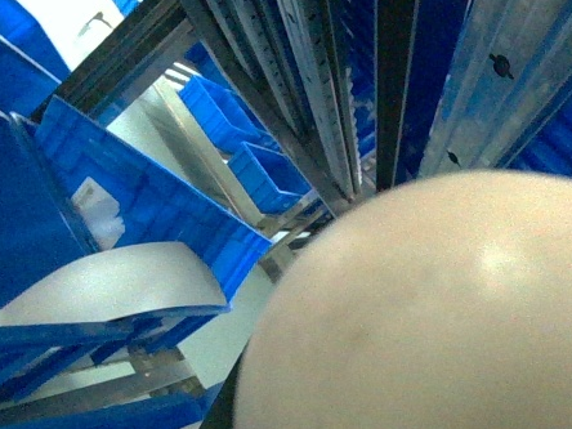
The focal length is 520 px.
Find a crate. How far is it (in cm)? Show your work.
Pixel: (161, 206)
Opposite edges: (35, 136), (245, 276)
Apparent size = √((245 − 35)² + (276 − 136)²) = 252 px
Real size ≈ 36.2 cm
Distance = focal length × real size / apparent size = 520 × 36.2 / 252 = 74.7 cm
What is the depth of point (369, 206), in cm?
7.5
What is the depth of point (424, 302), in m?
0.06
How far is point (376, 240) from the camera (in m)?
0.07
